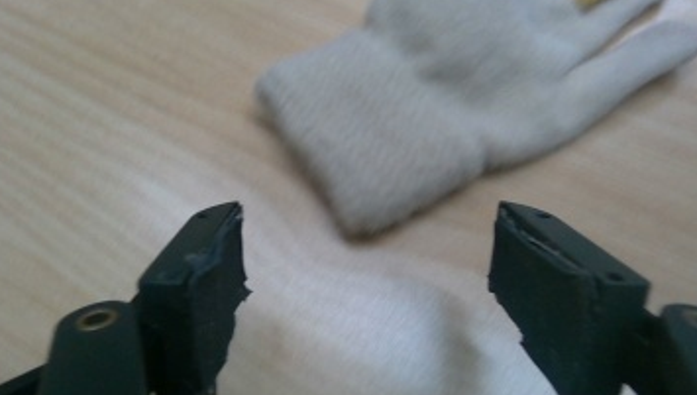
Prompt: Along the viewing direction, how far away is the spot at pixel [527, 380], in inches?
Response: 4.7 inches

Prompt: Distance from camera to the glove @ [446, 99]: does it exceed 3.2 inches?
Response: yes

Prompt: Tell me the distance from the camera to the spot at pixel [285, 366]. Give it in inches.
Response: 4.8 inches

Prompt: Would you say the spot at pixel [268, 366] sits under 2 inches away from the camera?
Response: no

Prompt: How far does the spot at pixel [366, 87] lie from the point of view of this shot, in inches?
Response: 6.2 inches

Prompt: If you stretched a string from the glove @ [446, 99] straight to the spot at pixel [425, 89], how long would it be, in inches?
Response: 0.3 inches

Prompt: Find the distance between the spot at pixel [631, 232] and the camera. Give it in inches.
Response: 5.6 inches

